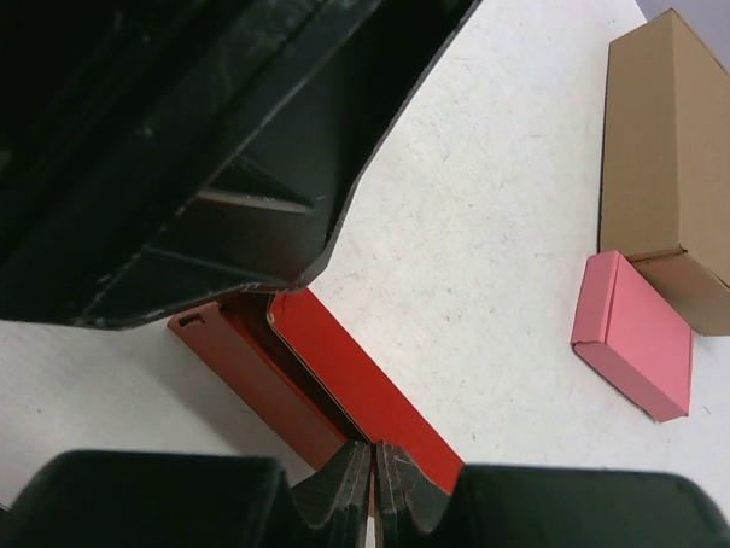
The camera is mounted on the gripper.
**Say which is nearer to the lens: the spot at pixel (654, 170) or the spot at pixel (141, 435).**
spot at pixel (141, 435)

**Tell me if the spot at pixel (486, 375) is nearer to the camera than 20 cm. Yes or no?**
No

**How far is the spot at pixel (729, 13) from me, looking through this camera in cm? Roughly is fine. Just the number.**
54

